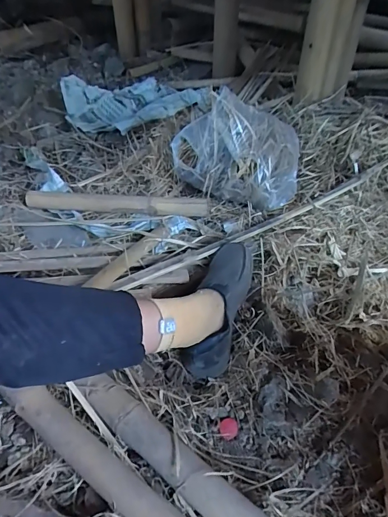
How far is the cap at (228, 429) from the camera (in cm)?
59.5
